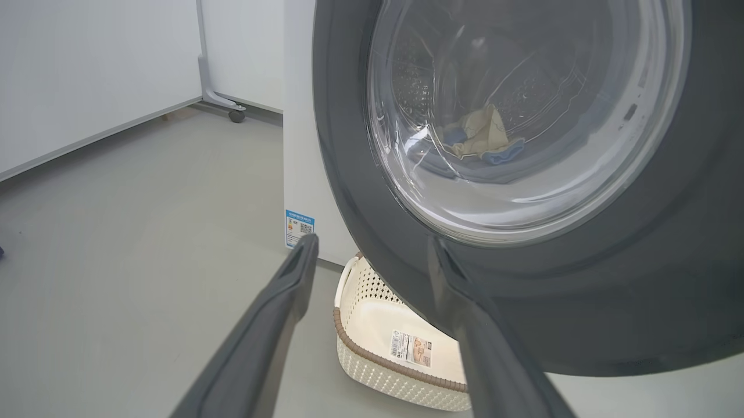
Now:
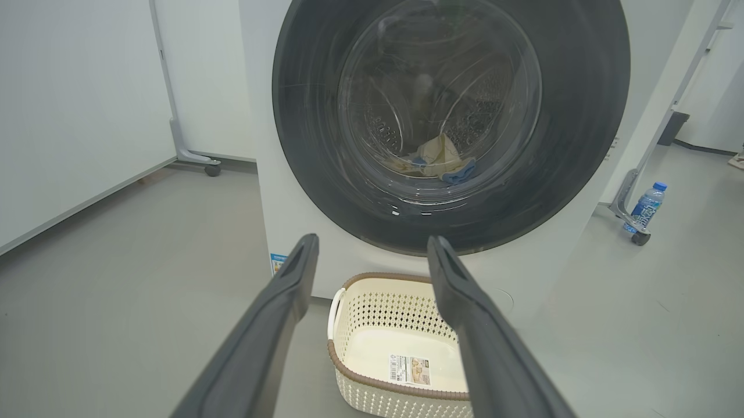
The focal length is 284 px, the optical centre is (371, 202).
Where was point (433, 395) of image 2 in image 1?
[432, 381]
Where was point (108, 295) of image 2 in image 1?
[123, 228]
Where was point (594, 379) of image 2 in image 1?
[598, 390]
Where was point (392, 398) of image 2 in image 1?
[391, 376]
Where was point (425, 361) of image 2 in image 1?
[428, 343]
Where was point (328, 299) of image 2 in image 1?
[340, 266]
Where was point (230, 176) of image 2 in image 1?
[254, 125]
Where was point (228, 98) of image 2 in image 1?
[260, 41]
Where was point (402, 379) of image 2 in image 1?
[402, 357]
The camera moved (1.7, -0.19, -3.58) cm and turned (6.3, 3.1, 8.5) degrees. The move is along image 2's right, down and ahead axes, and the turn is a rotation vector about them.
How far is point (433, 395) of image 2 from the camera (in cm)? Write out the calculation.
Same point in image 1: (432, 381)
Lens distortion: small
Without the rotation = (432, 381) rotated by (-6.3, -3.1, -8.5) degrees = (450, 414)
Shift in y = 414 − 395 = 19 px
Pixels from centre = 414 − 202 = 212 px
Depth = (focal length × move down − pixels from centre × move ahead) / shift = (284 × (-0.19) − 212 × (-3.58)) / 19 = (-53.96 − (-758.96)) / 19 = 705 / 19 = 37.1 cm
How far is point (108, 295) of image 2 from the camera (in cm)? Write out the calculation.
Same point in image 1: (123, 228)
Lens distortion: too large to triangulate
Estimated depth ≈ 64.2 cm
